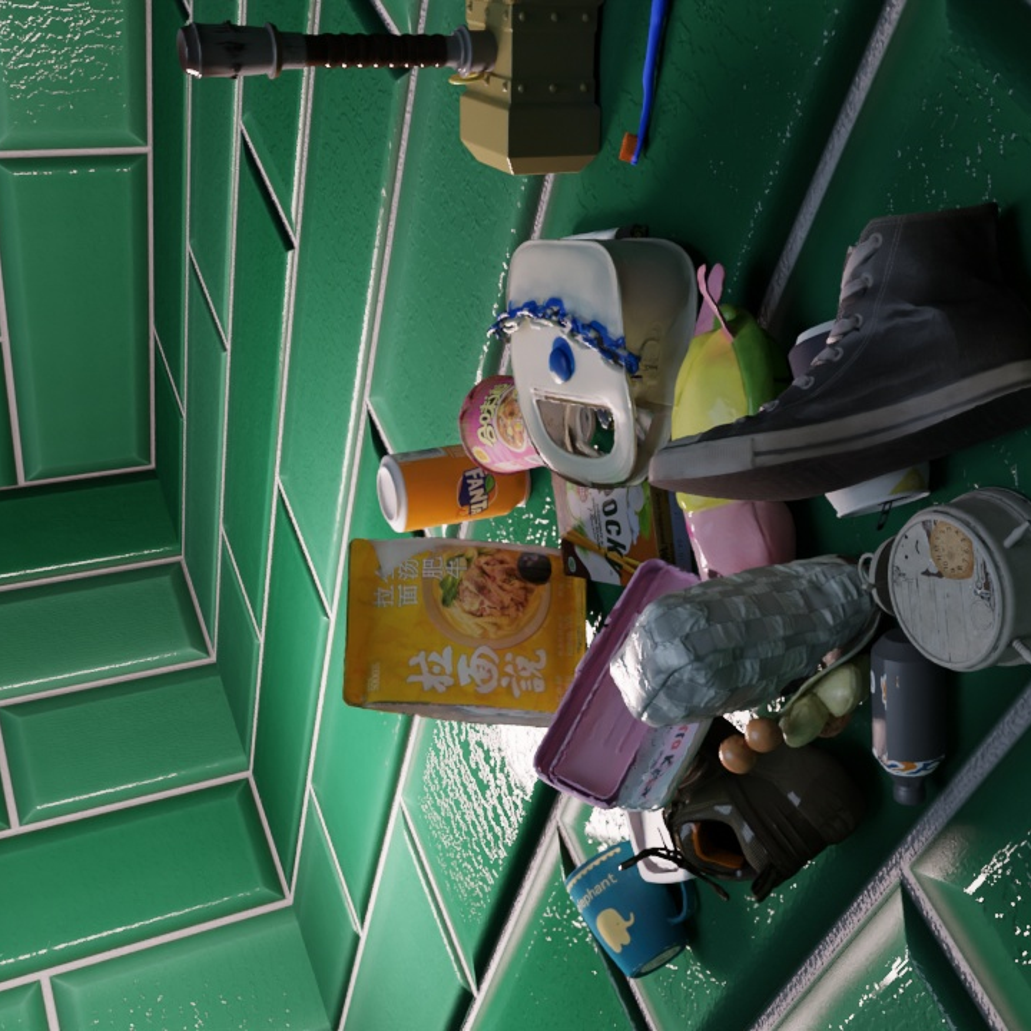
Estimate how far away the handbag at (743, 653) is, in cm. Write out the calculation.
Edge pixels: (611, 676), (878, 603)
Actual span ≈ 18.1 cm
Apparent span = √((878 - 611)² + (676 - 603)²) = 277 px
Focal length ≈ 1310 px
Depth = focal length · actual span / apparent span = 1310 · 18.1 / 277 = 85.6 cm
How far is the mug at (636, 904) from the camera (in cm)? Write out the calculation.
Edge pixels: (592, 855), (673, 958)
Actual span ≈ 11.9 cm
Apparent span = √((673 - 592)² + (958 - 855)²) = 131 px
Depth = focal length · actual span / apparent span = 1310 · 11.9 / 131 = 119.0 cm
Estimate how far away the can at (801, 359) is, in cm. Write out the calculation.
Edge pixels: (798, 336), (898, 505)
Actual span ≈ 12.1 cm
Apparent span = √((898 - 798)² + (505 - 336)²) = 196 px
Depth = focal length · actual span / apparent span = 1310 · 12.1 / 196 = 80.9 cm
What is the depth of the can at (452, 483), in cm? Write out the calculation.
Edge pixels: (378, 499), (529, 475)
Actual span ≈ 15.6 cm
Apparent span = √((529 - 378)² + (499 - 475)²) = 153 px
Depth = focal length · actual span / apparent span = 1310 · 15.6 / 153 = 133.6 cm
